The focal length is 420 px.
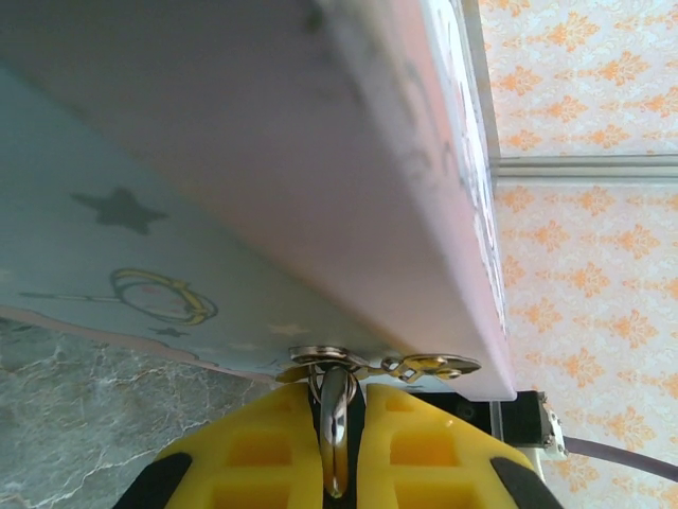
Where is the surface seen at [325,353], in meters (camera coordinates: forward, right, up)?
(0.077, -0.001, -0.018)

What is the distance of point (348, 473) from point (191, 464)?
0.023 m

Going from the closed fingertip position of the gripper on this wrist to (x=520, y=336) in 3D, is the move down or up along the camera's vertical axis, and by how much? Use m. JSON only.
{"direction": "down", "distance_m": 0.098}

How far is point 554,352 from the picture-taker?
648 mm

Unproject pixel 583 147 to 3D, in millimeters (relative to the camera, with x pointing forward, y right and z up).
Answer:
(699, 422, 182)

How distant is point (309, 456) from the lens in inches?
2.50

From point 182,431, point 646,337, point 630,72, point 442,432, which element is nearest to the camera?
point 442,432

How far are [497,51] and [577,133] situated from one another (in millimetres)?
219

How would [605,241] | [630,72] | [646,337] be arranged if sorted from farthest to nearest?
[605,241]
[646,337]
[630,72]

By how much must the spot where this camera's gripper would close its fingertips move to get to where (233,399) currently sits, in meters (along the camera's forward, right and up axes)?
(0.075, -0.042, -0.023)

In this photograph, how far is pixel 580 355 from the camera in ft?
2.075

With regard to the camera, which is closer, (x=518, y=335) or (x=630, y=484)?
(x=630, y=484)

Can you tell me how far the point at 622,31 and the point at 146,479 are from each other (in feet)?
2.113

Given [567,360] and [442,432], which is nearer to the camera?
[442,432]

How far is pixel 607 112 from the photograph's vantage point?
613mm

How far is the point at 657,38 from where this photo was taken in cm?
49.2

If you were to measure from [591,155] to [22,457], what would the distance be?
2.710 ft

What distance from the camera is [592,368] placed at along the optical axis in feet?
2.035

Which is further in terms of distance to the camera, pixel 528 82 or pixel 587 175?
pixel 587 175

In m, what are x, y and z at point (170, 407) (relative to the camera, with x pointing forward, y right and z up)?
(0.140, -0.056, -0.052)

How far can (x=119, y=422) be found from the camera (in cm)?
12.4

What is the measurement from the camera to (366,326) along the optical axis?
0.067 m

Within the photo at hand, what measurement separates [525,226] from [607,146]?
6.99 inches

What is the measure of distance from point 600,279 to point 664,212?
14.6cm

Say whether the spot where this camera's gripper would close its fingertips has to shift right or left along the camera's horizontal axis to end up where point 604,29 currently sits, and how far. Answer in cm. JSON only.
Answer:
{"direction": "right", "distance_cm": 32.3}

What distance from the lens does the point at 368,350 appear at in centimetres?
7.8

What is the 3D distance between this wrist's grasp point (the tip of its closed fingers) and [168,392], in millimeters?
74
